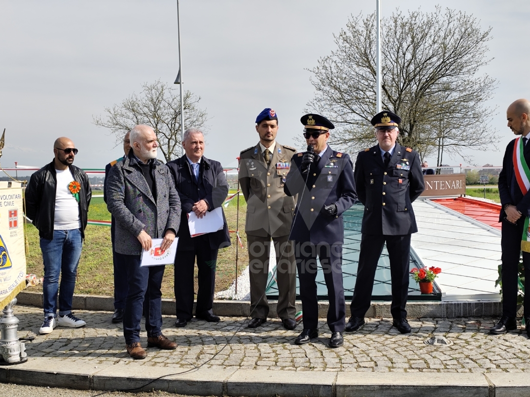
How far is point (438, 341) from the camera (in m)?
4.98
